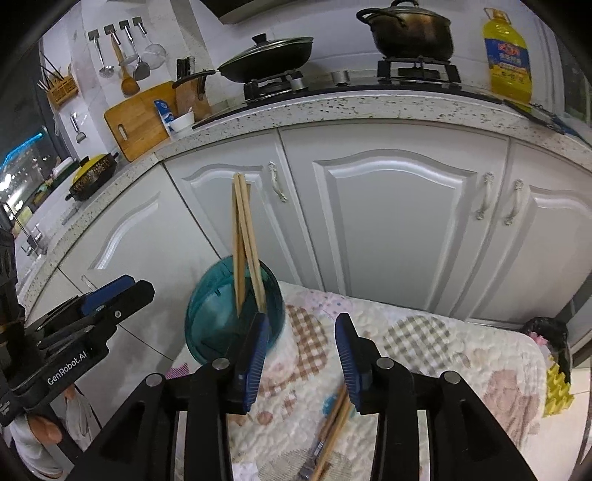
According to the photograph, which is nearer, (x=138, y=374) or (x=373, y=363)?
(x=373, y=363)

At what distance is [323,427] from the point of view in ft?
0.733

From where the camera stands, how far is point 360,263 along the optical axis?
61.0 cm

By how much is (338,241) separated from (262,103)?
1.282 ft

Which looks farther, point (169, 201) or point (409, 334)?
point (169, 201)

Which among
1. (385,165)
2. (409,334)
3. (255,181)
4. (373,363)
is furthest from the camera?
(255,181)

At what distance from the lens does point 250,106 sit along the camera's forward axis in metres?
0.461

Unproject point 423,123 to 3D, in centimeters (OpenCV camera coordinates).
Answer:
(20.1, -22.4, 27.4)

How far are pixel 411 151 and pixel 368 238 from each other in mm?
245

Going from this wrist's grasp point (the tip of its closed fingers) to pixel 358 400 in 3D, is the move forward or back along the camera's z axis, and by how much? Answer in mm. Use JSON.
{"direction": "back", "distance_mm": 62}

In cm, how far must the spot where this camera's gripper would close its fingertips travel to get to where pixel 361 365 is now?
5.7

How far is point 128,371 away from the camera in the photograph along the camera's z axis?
0.561 metres

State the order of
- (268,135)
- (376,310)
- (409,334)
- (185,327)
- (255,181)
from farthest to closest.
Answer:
(255,181) > (268,135) > (376,310) > (409,334) > (185,327)

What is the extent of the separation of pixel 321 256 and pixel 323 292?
0.306 m

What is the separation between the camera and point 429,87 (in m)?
0.288

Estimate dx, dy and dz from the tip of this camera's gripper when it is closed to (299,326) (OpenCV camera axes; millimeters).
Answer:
(1, 58, 202)

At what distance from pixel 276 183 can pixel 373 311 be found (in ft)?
1.137

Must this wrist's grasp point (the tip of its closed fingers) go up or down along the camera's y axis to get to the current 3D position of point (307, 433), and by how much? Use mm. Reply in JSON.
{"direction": "down", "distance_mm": 173}

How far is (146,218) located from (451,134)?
803 millimetres

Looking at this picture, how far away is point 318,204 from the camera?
1.687 ft

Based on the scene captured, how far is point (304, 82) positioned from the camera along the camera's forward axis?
1.298 ft

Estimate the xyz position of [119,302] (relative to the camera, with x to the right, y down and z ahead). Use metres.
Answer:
(-0.123, 0.027, 0.120)

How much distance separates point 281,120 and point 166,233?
0.548 m

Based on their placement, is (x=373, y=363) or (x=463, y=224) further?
(x=463, y=224)

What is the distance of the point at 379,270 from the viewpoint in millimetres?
600

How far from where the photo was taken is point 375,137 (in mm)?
338

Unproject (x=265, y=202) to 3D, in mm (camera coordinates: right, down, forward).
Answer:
(-87, -157, 577)
